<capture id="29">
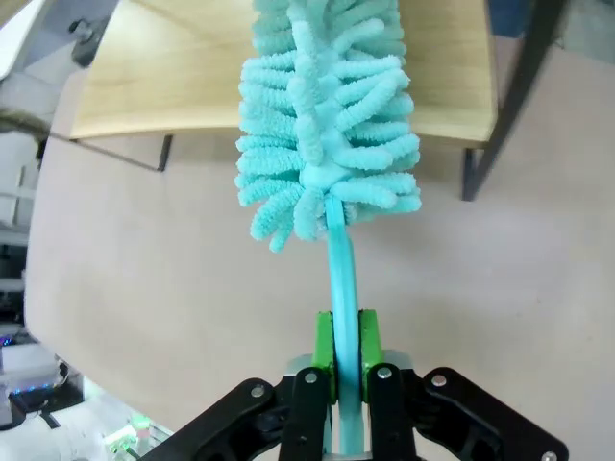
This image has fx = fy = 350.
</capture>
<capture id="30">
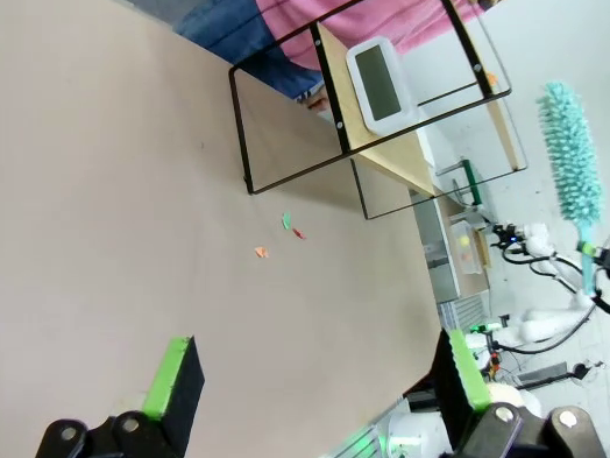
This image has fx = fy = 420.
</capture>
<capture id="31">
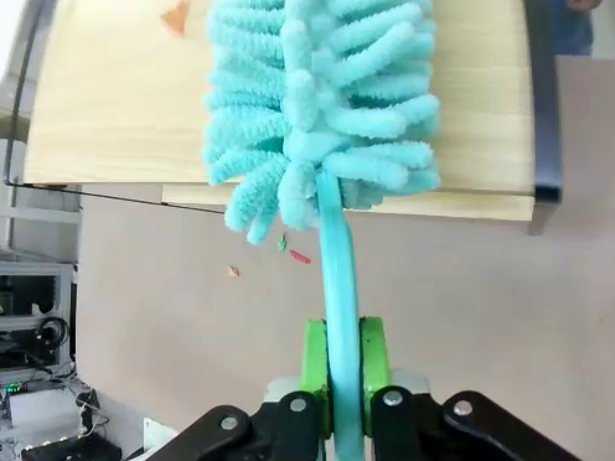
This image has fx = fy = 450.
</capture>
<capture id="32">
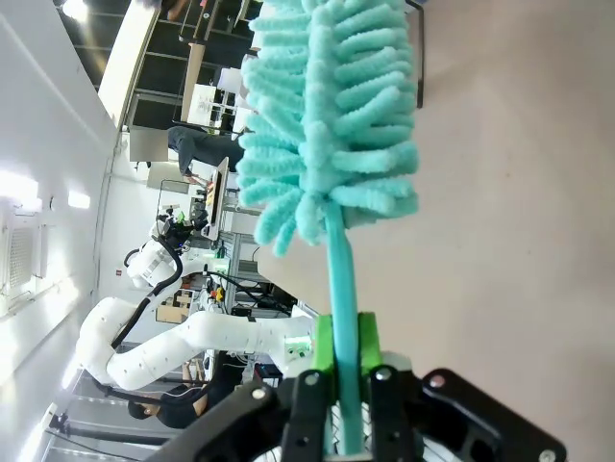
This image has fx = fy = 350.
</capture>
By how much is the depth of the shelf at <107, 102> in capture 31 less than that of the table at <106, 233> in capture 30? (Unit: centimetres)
7.5 cm
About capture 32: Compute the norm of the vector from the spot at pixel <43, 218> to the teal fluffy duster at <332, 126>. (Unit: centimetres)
about 375.2 cm
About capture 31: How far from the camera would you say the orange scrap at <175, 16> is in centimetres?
about 24.0 cm
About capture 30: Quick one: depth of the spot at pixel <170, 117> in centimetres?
about 46.2 cm
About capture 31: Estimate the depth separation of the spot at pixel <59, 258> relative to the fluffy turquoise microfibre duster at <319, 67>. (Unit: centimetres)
about 200.9 cm
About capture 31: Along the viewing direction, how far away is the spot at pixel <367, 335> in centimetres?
about 13.6 cm
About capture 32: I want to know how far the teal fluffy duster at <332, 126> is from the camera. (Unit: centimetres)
about 13.3 cm
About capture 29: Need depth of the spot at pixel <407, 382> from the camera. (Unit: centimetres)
about 10.3 cm
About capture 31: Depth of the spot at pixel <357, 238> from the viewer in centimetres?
about 53.9 cm
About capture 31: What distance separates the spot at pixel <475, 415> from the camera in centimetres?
about 9.7 cm
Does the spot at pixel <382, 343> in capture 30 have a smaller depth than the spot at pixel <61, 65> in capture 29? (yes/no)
yes
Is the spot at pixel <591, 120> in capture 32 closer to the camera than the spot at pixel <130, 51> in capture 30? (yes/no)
yes
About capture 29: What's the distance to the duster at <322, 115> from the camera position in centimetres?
about 13.7 cm
